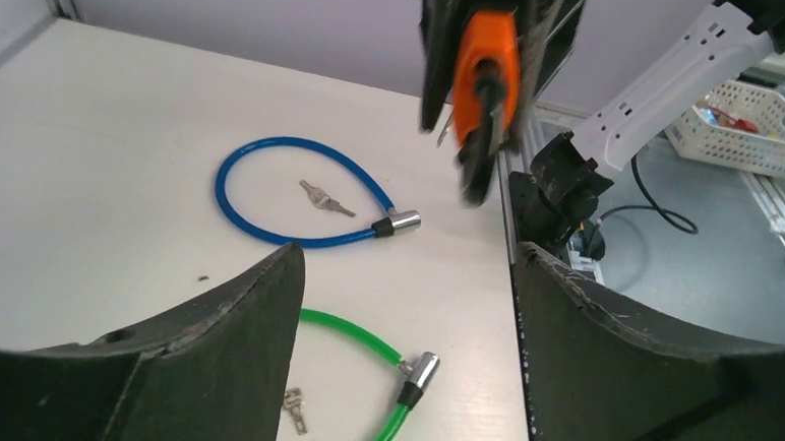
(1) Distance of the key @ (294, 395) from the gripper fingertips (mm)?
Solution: 328mm
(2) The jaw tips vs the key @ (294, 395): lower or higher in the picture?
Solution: higher
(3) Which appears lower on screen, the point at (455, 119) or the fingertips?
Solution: the fingertips
